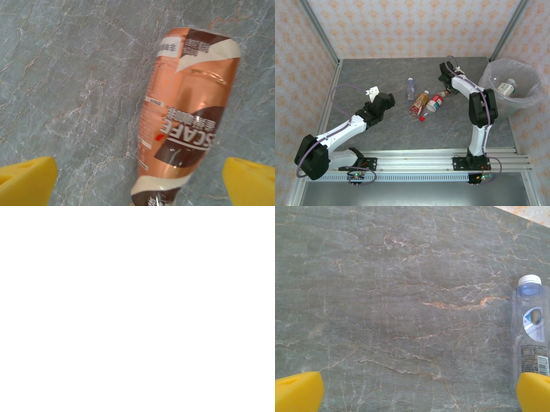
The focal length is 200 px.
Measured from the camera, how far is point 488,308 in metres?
0.30

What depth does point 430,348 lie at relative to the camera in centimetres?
25.2

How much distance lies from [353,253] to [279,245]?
0.10 meters

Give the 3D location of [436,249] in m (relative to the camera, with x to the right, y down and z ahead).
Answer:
(0.042, -0.103, 0.338)

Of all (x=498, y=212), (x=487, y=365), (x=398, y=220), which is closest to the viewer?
(x=487, y=365)

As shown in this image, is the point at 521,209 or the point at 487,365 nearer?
the point at 487,365

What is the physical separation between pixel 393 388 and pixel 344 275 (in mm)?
166

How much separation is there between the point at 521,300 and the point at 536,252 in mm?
186

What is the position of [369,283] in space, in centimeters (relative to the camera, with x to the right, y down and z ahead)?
(-6.1, -3.7, 28.0)

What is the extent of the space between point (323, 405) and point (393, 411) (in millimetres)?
73

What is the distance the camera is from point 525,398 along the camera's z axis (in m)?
0.09

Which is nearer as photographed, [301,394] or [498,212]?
[301,394]

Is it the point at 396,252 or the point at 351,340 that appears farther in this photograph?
the point at 396,252

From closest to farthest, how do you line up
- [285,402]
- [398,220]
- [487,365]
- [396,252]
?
[285,402], [487,365], [396,252], [398,220]

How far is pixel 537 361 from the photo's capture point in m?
0.22

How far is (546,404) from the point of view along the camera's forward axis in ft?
0.24

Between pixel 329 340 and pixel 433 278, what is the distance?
0.17 m

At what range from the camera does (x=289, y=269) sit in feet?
0.87

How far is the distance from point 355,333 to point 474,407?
169mm

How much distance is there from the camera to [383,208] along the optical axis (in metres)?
0.36

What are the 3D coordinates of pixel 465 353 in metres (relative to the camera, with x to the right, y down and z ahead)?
(0.071, 0.059, 0.259)

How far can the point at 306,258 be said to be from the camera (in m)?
0.28

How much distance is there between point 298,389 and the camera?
75mm
